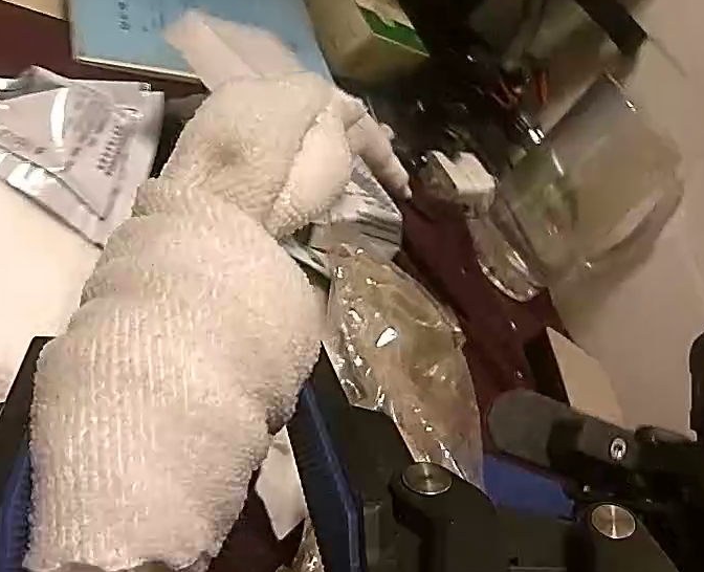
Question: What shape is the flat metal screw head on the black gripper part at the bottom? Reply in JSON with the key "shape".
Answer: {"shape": "round"}

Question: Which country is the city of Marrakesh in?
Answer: Marrakesh is in Morocco.

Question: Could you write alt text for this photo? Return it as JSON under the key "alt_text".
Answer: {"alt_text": "A gripper with black and blue jaws around a bunched-up white ribbed cloth, above a cluttered dark red table."}

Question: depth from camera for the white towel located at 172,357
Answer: Around 8.4 centimetres.

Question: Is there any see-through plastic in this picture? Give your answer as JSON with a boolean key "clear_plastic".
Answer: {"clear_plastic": true}

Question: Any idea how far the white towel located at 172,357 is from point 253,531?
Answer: Around 11.6 centimetres.

